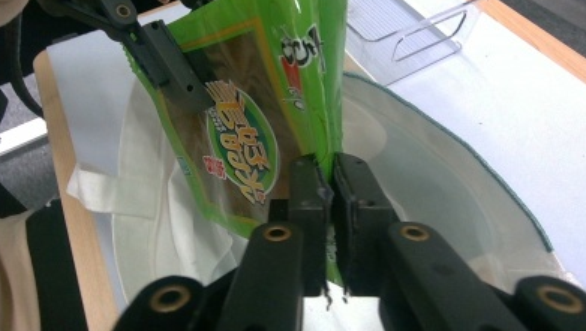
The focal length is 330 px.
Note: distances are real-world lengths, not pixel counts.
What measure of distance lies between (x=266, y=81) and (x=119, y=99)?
33.8 cm

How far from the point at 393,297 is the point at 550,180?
31.3 cm

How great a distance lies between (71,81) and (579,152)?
1.810 ft

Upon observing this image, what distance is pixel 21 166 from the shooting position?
1.11 metres

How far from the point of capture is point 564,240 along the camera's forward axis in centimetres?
26.5

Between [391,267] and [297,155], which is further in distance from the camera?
[297,155]

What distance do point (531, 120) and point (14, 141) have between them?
4.797 ft

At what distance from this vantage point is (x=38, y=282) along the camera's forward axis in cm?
36.9

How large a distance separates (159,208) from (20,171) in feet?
3.96

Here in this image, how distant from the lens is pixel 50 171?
1.10m

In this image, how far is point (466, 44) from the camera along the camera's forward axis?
1.241 feet

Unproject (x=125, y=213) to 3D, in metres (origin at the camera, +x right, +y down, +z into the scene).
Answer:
(-0.108, 0.031, 0.210)

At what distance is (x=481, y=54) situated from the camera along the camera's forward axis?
1.212ft

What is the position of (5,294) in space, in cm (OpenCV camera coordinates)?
(-30.5, 13.6, 34.9)

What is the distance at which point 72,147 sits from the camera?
354 millimetres

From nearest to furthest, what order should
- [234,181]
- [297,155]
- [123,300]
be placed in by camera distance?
1. [297,155]
2. [234,181]
3. [123,300]

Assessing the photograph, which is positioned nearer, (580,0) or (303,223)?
(303,223)

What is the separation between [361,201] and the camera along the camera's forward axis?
7.7cm

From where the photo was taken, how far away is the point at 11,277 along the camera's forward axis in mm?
363

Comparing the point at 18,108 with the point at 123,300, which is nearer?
the point at 123,300

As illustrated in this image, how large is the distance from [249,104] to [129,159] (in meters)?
0.15

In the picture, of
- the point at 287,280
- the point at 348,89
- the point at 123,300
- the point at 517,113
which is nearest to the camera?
the point at 287,280

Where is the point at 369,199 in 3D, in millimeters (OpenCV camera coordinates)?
(18, 8, 78)
